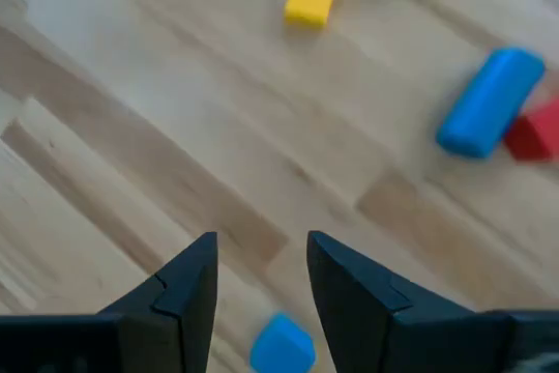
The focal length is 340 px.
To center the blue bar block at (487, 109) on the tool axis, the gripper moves 5.4 in right and 1.2 in up.
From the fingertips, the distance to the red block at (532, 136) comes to 7.5 in.
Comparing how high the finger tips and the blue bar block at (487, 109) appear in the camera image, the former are lower.
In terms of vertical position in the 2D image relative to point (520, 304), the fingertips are further up.
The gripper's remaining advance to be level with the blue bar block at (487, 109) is 4.1 in.
